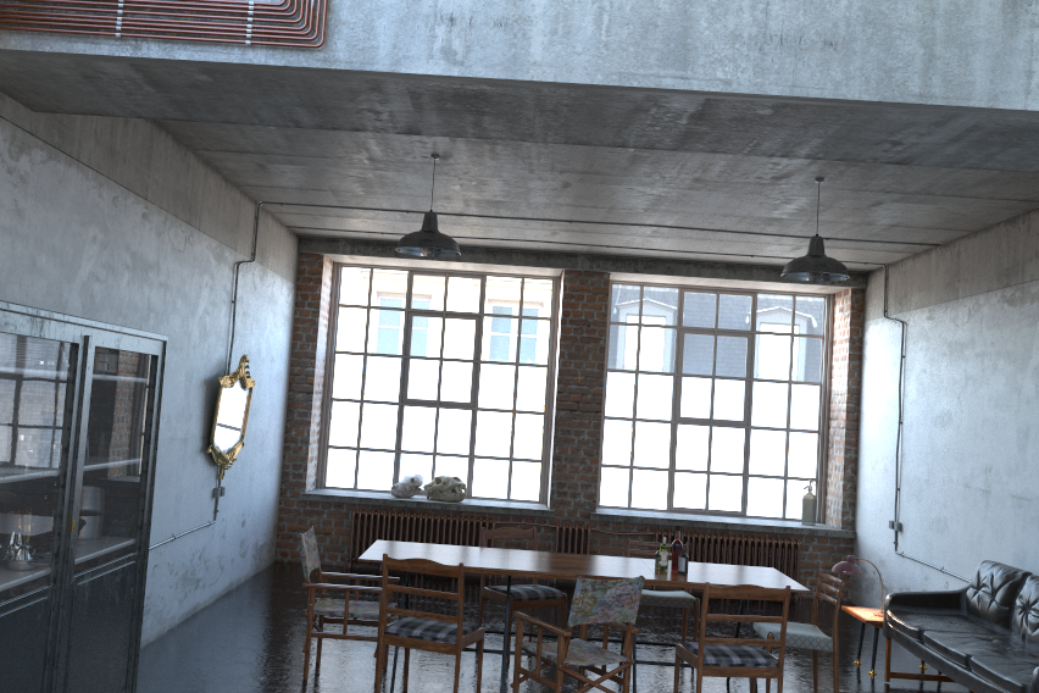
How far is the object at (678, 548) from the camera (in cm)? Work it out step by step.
Edge pixels: (676, 528), (678, 574)
Physical size ≈ 33.2 cm
Apparent size = √((678 - 676)² + (574 - 528)²) = 46 px
Focal length ≈ 1080 px
Distance from the camera = focal length · physical size / apparent size = 1080 · 33.2 / 46 = 779.5 cm
